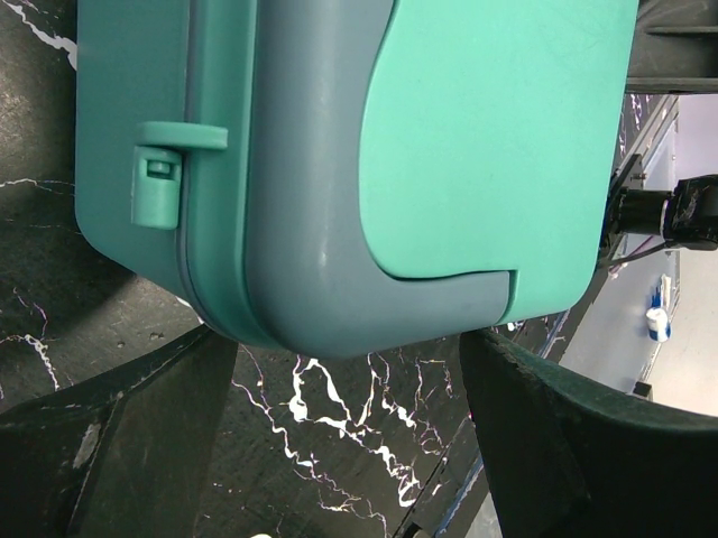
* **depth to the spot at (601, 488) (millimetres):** 64
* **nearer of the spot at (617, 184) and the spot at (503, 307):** spot at (503, 307)
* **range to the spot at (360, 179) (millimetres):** 82
